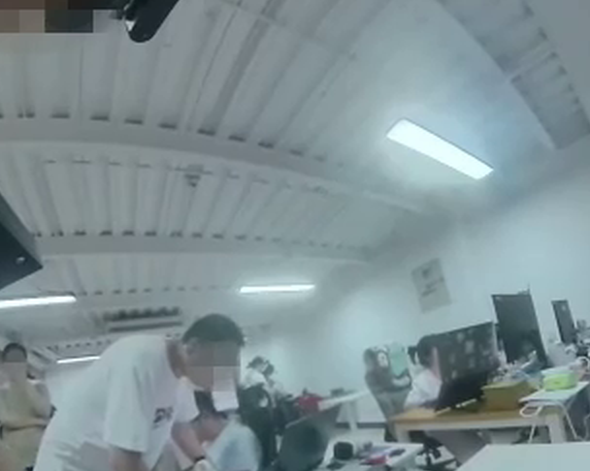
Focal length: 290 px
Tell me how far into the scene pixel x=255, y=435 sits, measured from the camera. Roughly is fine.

approximately 6 ft

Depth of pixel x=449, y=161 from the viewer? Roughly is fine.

approximately 9 ft

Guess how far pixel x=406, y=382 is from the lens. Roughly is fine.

approximately 8 ft

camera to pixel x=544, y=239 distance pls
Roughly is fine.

approximately 10 ft

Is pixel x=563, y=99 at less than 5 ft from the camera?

no

